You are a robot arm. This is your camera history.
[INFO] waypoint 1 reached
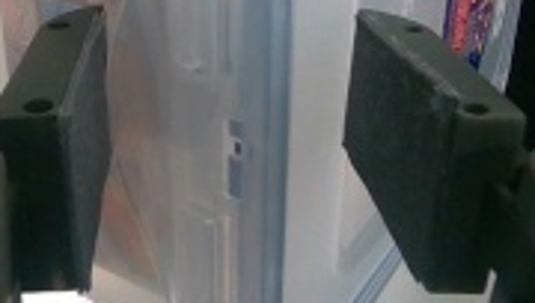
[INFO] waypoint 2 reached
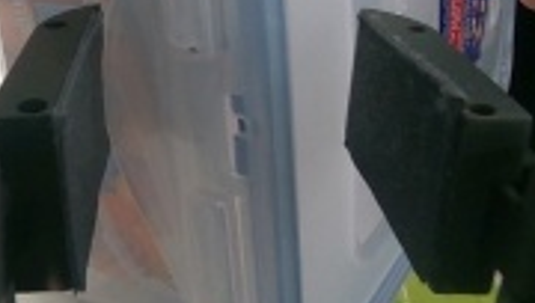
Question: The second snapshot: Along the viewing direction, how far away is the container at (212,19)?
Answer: 0.113 meters or so.

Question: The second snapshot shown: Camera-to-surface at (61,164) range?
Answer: That's 0.082 meters.

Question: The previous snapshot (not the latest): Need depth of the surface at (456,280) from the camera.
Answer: Roughly 0.092 meters.

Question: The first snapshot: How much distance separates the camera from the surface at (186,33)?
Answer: Depth: 0.110 meters.

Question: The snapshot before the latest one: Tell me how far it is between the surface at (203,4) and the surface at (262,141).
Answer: Best guess: 0.025 meters.

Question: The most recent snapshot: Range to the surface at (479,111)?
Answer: Close to 0.088 meters.

